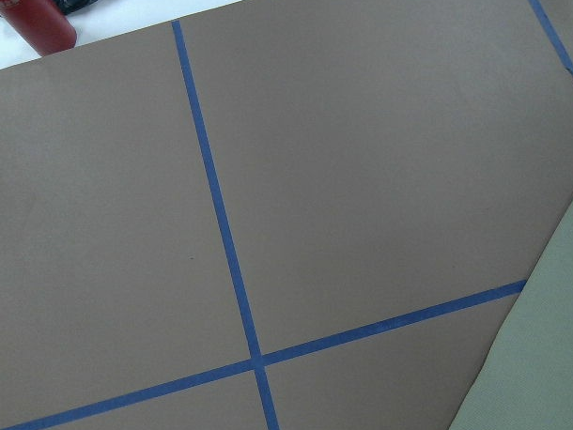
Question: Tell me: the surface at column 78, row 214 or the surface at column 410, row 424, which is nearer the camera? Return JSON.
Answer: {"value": "surface at column 410, row 424"}

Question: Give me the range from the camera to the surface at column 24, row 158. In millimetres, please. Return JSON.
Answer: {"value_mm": 479}

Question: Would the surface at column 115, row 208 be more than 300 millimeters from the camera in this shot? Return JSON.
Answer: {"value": true}

